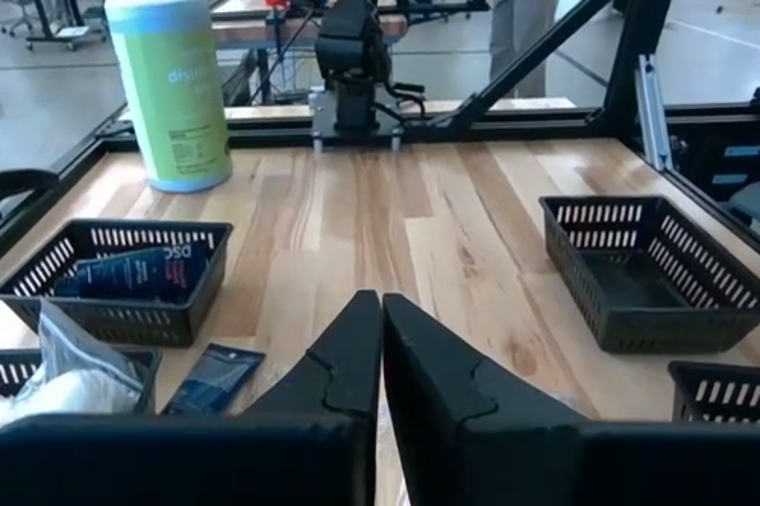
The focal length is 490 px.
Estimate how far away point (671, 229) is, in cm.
41.5
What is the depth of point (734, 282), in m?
0.344
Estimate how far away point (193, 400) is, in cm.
30.6
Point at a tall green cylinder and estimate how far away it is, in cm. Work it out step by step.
Location: (172, 90)
Opposite edges: (126, 99), (219, 80)
Apparent size = √((219 − 126)² + (99 − 80)²) = 95 px
Real size ≈ 10.6 cm
Distance from the camera = focal length × real size ÷ apparent size = 490 × 10.6 ÷ 95 = 54.7 cm
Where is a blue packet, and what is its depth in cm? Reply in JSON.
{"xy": [208, 381], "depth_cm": 32.5}
